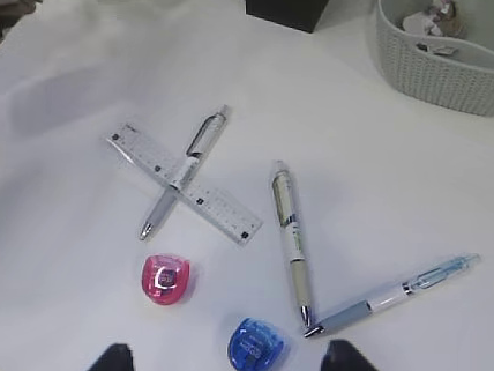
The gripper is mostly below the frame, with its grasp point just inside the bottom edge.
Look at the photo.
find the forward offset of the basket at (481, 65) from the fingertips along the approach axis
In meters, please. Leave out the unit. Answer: 0.33
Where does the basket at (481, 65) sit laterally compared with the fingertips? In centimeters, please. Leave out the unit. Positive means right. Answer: 20
